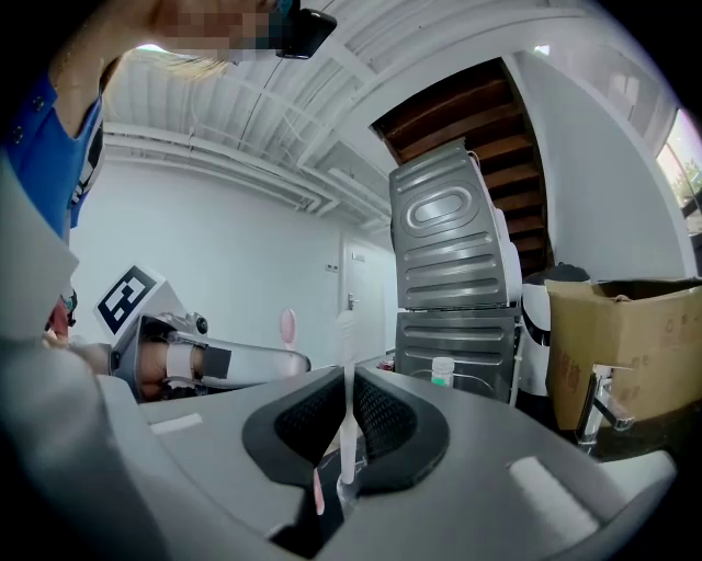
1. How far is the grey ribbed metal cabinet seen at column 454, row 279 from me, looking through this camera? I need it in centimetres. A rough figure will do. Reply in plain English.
The grey ribbed metal cabinet seen at column 454, row 279 has a depth from the camera of 60cm.
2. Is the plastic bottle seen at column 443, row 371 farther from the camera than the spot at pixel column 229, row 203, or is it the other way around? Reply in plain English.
Of the plastic bottle seen at column 443, row 371 and the spot at pixel column 229, row 203, the one farther from the camera is the spot at pixel column 229, row 203.
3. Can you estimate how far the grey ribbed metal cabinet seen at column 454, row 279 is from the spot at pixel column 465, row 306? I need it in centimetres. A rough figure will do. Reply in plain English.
Going straight from the spot at pixel column 465, row 306 to the grey ribbed metal cabinet seen at column 454, row 279 covers 11cm.
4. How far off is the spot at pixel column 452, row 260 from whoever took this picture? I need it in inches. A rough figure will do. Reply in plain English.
Relative to the camera, the spot at pixel column 452, row 260 sits at a depth of 24in.
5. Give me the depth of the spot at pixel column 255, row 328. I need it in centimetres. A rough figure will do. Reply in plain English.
In this image, the depth of the spot at pixel column 255, row 328 is roughly 161cm.
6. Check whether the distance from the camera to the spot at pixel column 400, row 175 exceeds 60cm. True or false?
True.
